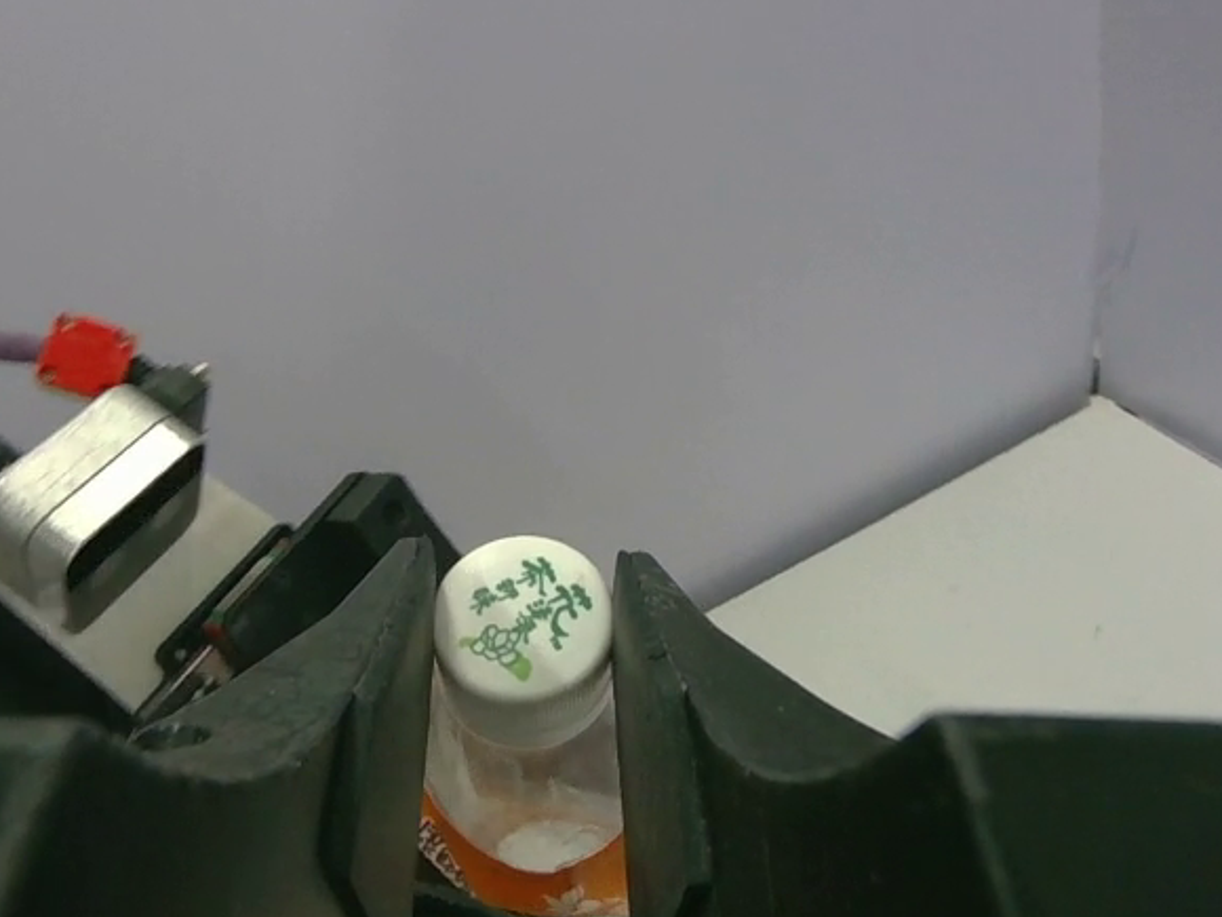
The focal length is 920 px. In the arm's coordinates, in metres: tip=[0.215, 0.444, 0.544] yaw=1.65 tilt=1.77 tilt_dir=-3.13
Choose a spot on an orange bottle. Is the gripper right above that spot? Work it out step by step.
Orange bottle: pixel (521, 808)
Where the gripper would land: below the image
Error right in the image ≈ -0.014 m
Error up in the image ≈ -0.018 m (measured parallel to the ground, though from here the point appears above the landing spot)
Image right, in the arm's axes = (cos(yaw), sin(yaw)) = (cos(1.65), sin(1.65)) = (-0.079, 0.997)
Image up, in the arm's axes = (-sin(yaw), cos(yaw)) = (-0.997, -0.079)
Move = error right × image right + error up × image up = -0.014 × (-0.079, 0.997) + (-0.018) × (-0.997, -0.079) = (0.019, -0.013) m
Goal = tip + move = (0.215, 0.444) + (0.019, -0.013) = (0.234, 0.431) m
Length of the move = √(0.019² + (-0.013)²) = 0.023 m
Lined up (within 0.02 m)? 0.023 ≥ 0.02, so no
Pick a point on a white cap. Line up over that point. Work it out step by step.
White cap: pixel (521, 635)
Where the gripper would land: below the image
Error right in the image ≈ 0.000 m
Error up in the image ≈ -0.014 m (measured parallel to the ground, though from here the point appears above the landing spot)
Image right, in the arm's axes = (cos(yaw), sin(yaw)) = (cos(1.65), sin(1.65)) = (-0.079, 0.997)
Image up, in the arm's axes = (-sin(yaw), cos(yaw)) = (-0.997, -0.079)
Move = error right × image right + error up × image up = 0.000 × (-0.079, 0.997) + (-0.014) × (-0.997, -0.079) = (0.014, 0.001) m
Goal = tip + move = (0.215, 0.444) + (0.014, 0.001) = (0.229, 0.445) m
Length of the move = √(0.014² + 0.001²) = 0.014 m
Lined up before the move (within 0.02 m)? 0.014 < 0.02, so yes
